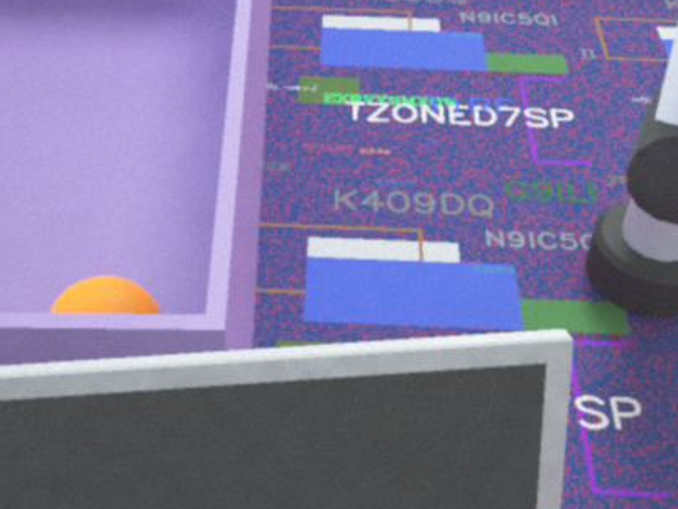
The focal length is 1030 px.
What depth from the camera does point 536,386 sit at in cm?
35.6

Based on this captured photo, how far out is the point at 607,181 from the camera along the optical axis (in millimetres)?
718

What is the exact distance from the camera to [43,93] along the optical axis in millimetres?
769

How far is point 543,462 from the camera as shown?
1.206ft

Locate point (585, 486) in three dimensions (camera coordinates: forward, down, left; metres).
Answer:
(0.532, 0.120, -0.128)

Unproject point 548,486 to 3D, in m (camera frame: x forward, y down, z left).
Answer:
(0.371, 0.084, -0.076)

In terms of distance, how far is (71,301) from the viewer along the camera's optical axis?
0.523 meters

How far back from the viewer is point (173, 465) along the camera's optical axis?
0.349 meters

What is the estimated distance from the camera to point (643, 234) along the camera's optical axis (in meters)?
0.605

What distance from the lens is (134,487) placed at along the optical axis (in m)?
0.350

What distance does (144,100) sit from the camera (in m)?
0.767
